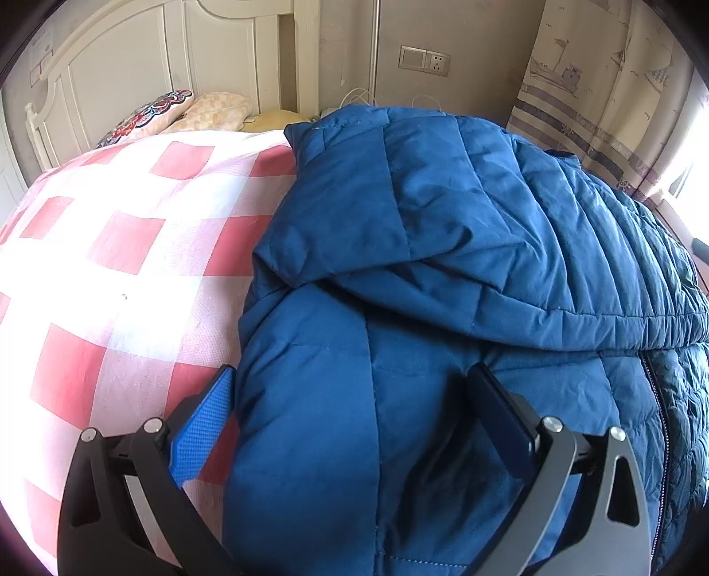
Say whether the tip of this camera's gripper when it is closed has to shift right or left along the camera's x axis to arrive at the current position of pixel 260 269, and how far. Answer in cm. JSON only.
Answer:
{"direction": "left", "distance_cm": 3.7}

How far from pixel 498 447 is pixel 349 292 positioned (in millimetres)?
78

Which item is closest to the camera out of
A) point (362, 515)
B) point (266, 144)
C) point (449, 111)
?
point (362, 515)

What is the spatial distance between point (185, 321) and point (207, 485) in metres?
0.083

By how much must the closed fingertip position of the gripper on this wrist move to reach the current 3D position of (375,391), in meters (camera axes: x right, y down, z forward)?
(0.008, 0.000, -0.041)

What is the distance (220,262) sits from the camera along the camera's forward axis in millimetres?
150

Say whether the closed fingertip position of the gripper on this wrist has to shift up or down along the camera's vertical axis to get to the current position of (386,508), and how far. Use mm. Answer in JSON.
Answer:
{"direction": "down", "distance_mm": 37}

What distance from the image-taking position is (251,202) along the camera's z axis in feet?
0.609

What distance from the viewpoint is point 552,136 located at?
50.8 centimetres

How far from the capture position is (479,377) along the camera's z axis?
0.295 feet

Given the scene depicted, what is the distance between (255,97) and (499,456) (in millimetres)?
992

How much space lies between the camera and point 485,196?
9.9 cm

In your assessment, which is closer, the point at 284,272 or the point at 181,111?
the point at 284,272

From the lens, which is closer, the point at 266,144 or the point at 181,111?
the point at 266,144

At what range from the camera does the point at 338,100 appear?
2.452ft

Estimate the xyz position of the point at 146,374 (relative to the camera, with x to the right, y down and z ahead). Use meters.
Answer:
(-0.103, 0.041, 0.102)

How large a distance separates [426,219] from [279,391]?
0.077 meters

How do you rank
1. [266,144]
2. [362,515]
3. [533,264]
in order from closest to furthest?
[362,515] < [533,264] < [266,144]

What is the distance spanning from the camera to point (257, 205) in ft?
0.601

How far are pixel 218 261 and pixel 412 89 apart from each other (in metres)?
0.920

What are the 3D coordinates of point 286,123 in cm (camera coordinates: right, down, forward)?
(-19.2, -48.2, 65.7)

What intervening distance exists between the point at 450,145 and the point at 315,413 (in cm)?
13.1

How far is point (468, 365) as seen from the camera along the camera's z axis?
0.330ft

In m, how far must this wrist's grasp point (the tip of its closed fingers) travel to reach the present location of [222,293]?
0.079

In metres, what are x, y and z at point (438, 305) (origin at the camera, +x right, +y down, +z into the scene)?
(0.030, 0.005, 0.093)

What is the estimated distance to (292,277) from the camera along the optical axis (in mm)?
98

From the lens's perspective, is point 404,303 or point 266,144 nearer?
point 404,303
